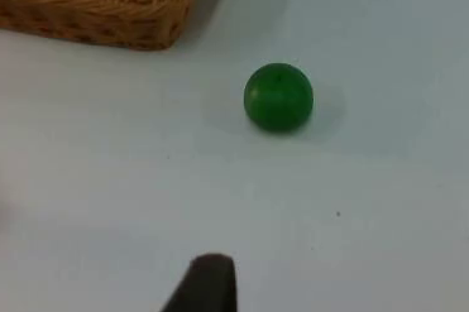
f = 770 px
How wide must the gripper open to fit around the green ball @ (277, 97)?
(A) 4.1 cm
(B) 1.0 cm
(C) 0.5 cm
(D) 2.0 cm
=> (A) 4.1 cm
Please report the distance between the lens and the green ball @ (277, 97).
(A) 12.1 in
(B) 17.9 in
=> (B) 17.9 in
